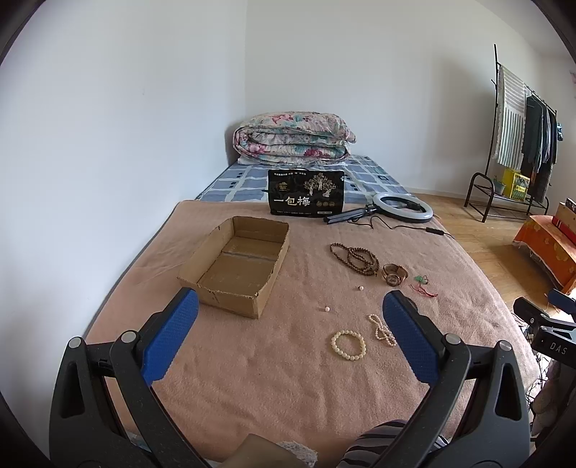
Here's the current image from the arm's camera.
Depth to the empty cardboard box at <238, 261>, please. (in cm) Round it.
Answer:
Approximately 51 centimeters.
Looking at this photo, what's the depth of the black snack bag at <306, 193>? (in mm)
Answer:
681 millimeters or so.
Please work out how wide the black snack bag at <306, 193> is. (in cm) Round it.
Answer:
15 centimeters or so.
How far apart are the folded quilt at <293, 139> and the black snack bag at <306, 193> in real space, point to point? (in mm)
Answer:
Best guess: 720 millimeters.
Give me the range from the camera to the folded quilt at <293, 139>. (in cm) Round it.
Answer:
126 centimeters from the camera.
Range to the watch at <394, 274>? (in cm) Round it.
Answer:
The camera is 44 centimeters from the watch at <394, 274>.
